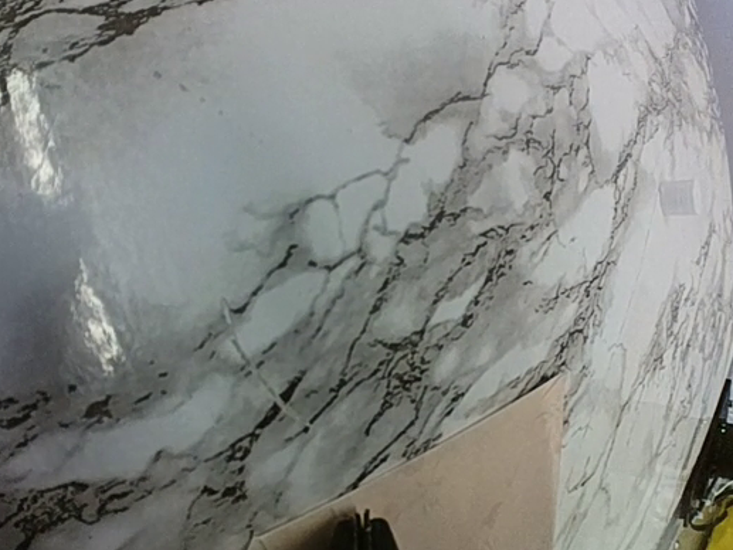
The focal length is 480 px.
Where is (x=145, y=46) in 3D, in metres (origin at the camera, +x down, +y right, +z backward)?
(-0.037, -0.036, -0.066)

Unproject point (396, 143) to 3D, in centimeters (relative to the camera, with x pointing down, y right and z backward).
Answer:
(-2.8, 0.6, -10.1)

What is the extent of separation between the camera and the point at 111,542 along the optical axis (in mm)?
63

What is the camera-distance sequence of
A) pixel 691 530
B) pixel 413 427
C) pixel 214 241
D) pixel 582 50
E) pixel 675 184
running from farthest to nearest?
pixel 691 530 → pixel 675 184 → pixel 582 50 → pixel 413 427 → pixel 214 241

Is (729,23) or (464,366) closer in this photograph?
(464,366)

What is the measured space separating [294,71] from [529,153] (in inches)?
3.17

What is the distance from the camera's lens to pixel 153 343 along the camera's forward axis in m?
0.069

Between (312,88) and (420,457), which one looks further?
(420,457)

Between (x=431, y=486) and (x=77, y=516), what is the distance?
8.2cm

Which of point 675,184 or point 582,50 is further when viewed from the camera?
point 675,184

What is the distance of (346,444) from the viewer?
94 millimetres

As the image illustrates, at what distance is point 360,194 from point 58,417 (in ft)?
0.224

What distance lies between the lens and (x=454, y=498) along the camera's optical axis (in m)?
0.116

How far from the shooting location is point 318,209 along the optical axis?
0.088 m

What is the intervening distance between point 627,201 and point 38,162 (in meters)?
0.212

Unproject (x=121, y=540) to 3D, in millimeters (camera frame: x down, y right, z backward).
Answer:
(44, -41, -64)

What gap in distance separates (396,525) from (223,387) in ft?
0.189

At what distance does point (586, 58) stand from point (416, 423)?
0.157 meters

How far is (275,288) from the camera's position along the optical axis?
0.083 m

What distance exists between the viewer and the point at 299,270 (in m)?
0.086

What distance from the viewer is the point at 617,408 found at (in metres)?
0.191

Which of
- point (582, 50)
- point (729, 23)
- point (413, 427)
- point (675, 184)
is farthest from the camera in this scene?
point (729, 23)

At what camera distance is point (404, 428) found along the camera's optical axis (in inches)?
4.11
